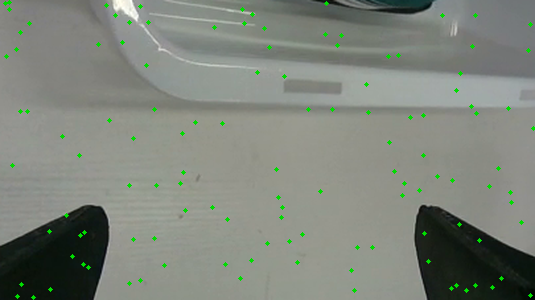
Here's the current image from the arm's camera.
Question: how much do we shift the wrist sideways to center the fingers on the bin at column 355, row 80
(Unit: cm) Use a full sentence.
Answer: To line the gripper up with the bin at column 355, row 80, it needs to move 4.8 cm right.

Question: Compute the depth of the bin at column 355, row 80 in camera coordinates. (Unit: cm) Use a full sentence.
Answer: The camera is separated from the bin at column 355, row 80 by 28.3 cm.

